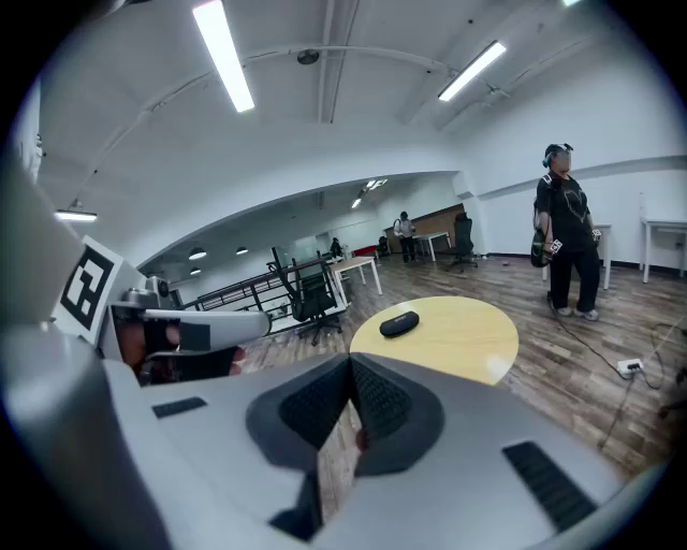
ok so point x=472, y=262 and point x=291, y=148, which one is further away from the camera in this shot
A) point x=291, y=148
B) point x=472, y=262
B) point x=472, y=262
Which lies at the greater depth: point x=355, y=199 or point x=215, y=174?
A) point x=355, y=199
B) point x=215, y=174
A) point x=355, y=199
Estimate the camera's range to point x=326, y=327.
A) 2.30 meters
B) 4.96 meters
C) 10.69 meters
A) 2.30 meters
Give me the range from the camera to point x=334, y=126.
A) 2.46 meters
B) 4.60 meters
A) 2.46 meters
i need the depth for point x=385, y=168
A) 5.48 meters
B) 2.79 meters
B) 2.79 meters
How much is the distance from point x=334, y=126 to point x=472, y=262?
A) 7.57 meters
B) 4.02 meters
B) 4.02 meters
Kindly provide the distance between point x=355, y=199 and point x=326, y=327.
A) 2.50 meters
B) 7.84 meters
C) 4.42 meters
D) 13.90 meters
C) 4.42 meters
